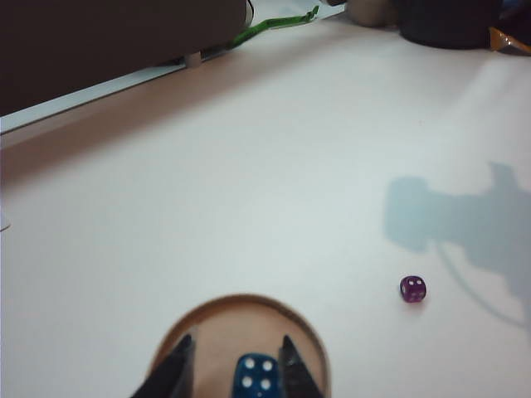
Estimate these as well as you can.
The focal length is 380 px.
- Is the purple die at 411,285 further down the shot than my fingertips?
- No.
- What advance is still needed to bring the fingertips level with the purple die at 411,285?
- About 113 mm.
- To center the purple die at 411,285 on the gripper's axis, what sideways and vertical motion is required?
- Right by 93 mm; down by 78 mm.
